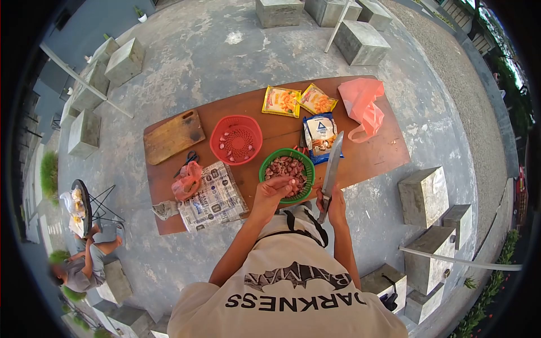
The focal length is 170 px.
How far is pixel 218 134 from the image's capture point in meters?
0.785

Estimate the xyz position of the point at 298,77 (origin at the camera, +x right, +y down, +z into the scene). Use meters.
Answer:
(0.244, -0.969, 1.685)

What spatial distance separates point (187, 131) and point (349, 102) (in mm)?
839

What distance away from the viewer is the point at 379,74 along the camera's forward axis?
1777 millimetres

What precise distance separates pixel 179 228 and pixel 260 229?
0.607 m

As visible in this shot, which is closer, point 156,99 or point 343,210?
point 343,210

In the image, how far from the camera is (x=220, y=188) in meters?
0.730

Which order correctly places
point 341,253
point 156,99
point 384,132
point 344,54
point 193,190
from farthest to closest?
point 344,54, point 156,99, point 384,132, point 193,190, point 341,253

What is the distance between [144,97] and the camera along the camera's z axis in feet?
5.173

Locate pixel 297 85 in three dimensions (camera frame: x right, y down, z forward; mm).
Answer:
(116, -431, 846)

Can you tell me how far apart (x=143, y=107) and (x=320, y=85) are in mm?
2006

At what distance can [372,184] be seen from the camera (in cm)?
155.6

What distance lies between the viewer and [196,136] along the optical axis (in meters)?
0.767

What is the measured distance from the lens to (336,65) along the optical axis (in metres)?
1.757

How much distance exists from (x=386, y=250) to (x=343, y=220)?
5.679 feet

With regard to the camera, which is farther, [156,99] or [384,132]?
[156,99]

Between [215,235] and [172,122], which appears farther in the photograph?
[215,235]

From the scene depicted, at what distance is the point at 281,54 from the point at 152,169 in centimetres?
178.8

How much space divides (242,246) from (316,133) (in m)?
0.576

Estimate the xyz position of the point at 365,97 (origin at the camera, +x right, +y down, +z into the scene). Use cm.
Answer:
(40.4, -31.0, 65.9)

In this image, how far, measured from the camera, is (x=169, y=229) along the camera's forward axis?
0.729m

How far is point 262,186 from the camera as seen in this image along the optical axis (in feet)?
1.391

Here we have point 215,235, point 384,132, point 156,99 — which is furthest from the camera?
point 156,99
